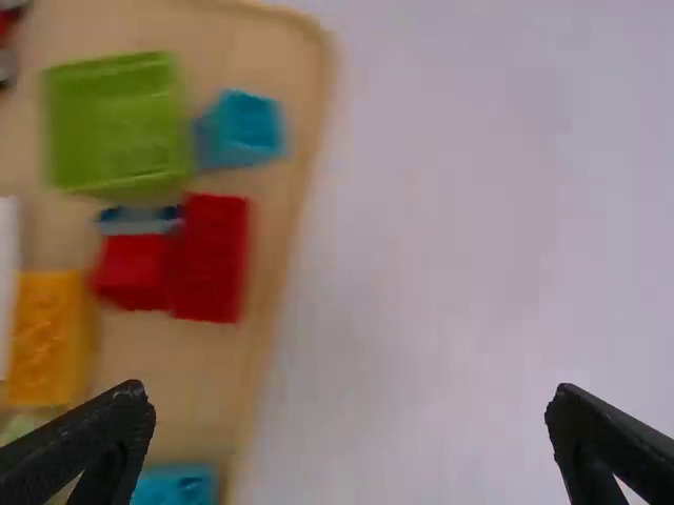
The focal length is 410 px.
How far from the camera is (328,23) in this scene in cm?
24.9

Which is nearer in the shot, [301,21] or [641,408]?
[641,408]

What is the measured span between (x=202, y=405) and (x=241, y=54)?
0.668 ft

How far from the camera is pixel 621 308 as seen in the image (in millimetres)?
224

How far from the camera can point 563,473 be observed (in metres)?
0.089

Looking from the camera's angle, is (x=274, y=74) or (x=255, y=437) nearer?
(x=255, y=437)

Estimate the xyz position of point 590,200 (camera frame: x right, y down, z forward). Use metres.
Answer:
(0.139, -0.032, 0.232)

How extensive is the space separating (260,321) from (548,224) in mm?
169

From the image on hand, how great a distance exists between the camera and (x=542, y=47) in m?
0.245

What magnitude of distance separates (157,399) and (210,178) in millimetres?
124

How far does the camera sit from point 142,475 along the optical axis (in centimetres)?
19.7

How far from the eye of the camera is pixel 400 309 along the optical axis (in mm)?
226

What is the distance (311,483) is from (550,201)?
0.665 ft

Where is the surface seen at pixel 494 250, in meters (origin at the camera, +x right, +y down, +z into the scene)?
(0.083, -0.003, 0.229)

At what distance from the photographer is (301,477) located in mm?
215

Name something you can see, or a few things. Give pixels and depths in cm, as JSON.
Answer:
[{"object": "teal brick", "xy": [240, 128], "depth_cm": 21.4}, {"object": "green brick", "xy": [117, 120], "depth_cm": 21.7}, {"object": "orange-yellow brick", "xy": [47, 337], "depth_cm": 20.4}]

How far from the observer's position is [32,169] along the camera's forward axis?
0.777 ft
